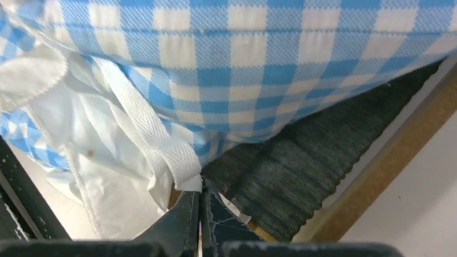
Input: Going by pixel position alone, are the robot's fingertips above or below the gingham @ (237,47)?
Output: below
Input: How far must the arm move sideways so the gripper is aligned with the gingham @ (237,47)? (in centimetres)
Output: 1.1 centimetres right
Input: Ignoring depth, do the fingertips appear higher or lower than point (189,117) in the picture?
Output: lower
